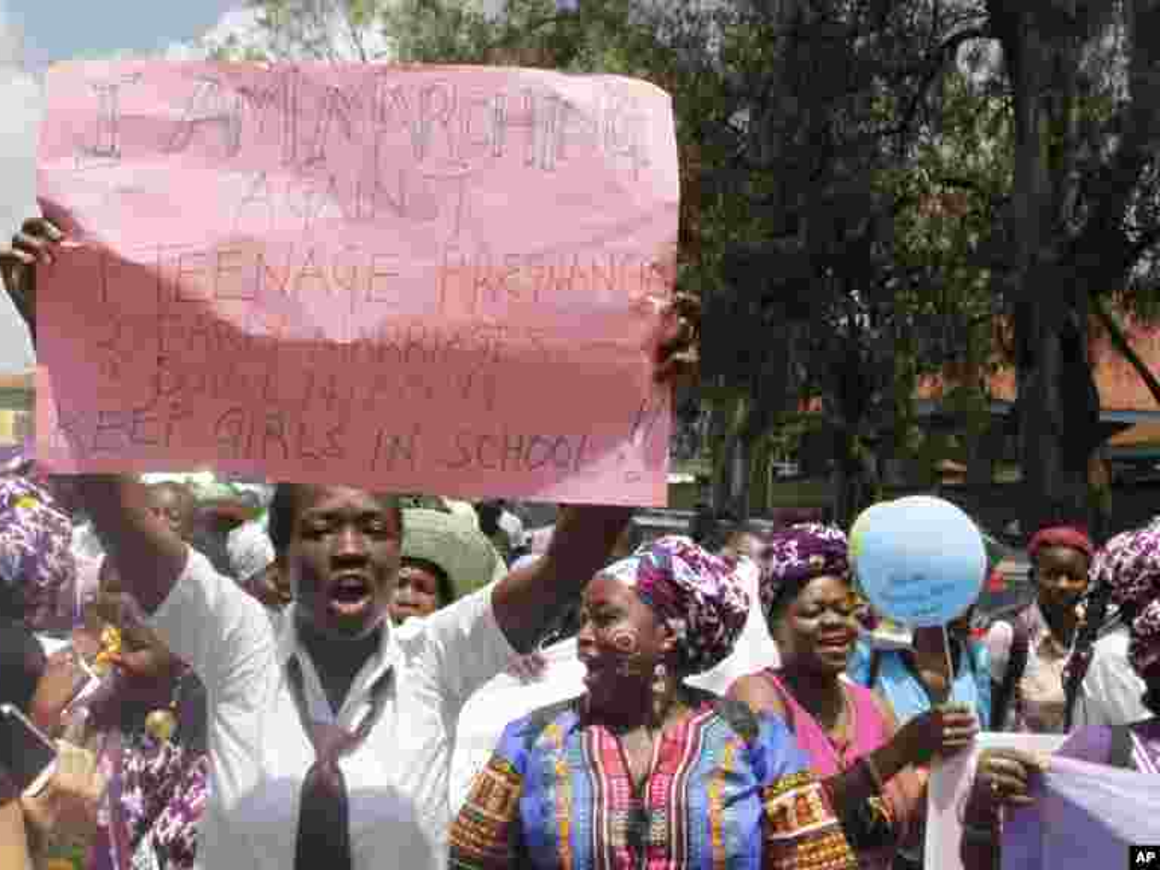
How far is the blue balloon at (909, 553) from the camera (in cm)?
366.2
